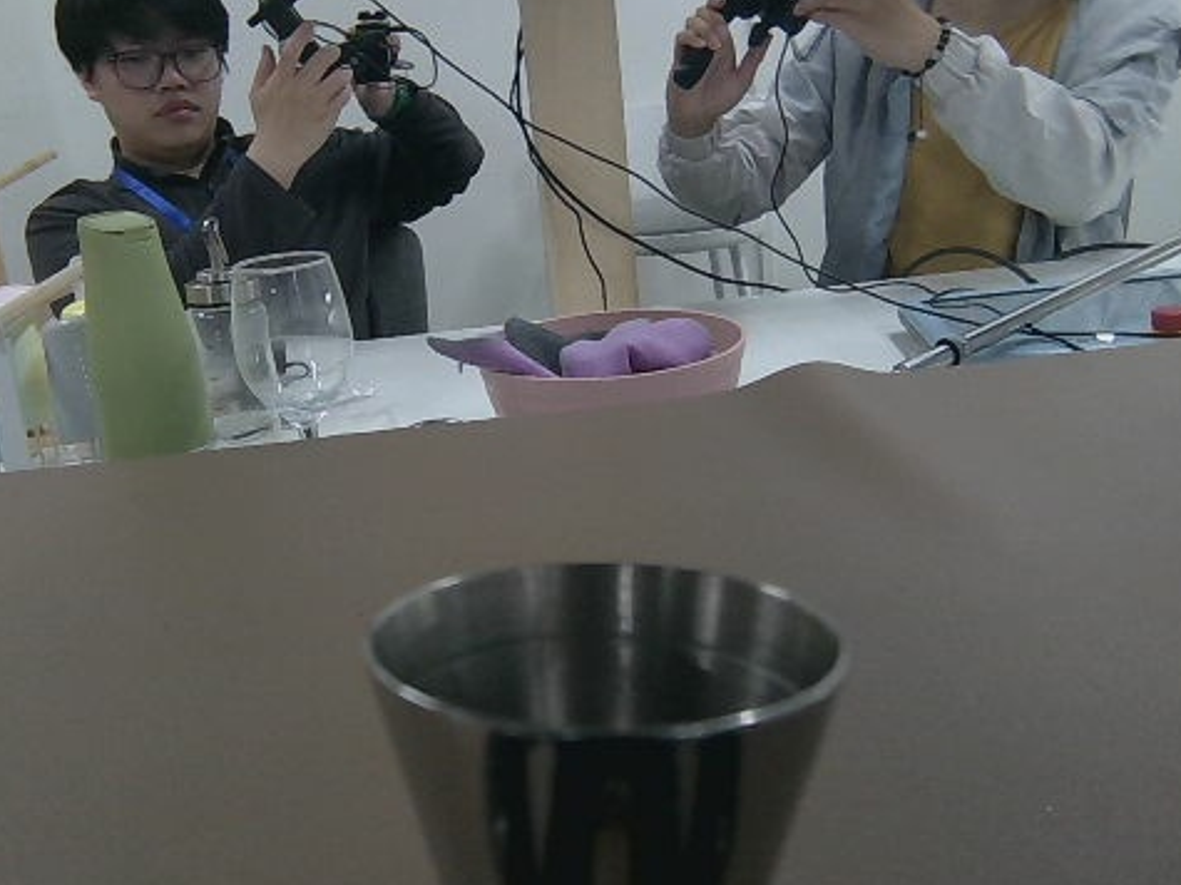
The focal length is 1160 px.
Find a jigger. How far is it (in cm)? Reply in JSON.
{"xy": [620, 789], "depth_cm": 15.6}
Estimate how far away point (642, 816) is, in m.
0.158
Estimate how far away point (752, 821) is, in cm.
16.9
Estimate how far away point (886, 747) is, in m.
0.339
